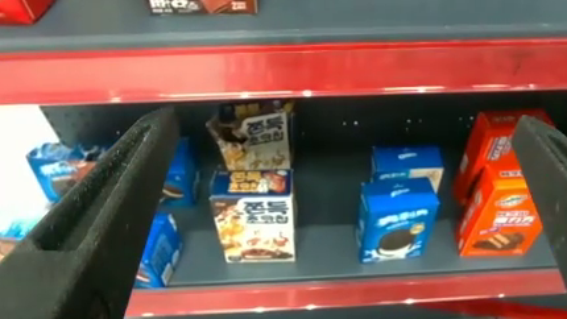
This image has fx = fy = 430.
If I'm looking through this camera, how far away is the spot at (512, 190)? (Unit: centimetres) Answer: around 54.2cm
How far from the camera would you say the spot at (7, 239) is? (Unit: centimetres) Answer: around 62.2cm
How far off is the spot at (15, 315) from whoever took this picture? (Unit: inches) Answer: around 2.8in
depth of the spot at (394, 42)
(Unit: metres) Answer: around 0.329m
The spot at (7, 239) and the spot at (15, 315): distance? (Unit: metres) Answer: around 0.649m
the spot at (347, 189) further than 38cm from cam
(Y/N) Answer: Y
